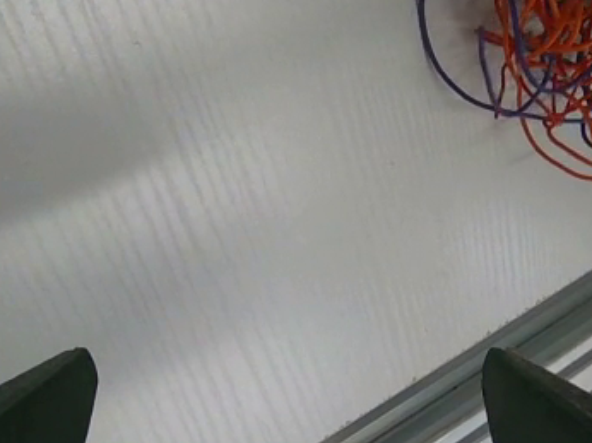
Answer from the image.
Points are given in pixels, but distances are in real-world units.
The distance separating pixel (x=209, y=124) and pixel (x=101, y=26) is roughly four centimetres.
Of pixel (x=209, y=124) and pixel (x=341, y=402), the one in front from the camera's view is pixel (x=209, y=124).
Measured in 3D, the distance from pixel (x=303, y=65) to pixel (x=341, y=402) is fourteen centimetres.
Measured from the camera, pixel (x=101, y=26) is nineteen centimetres away.
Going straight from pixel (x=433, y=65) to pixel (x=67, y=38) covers thirteen centimetres.
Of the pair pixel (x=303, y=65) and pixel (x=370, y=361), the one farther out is pixel (x=370, y=361).
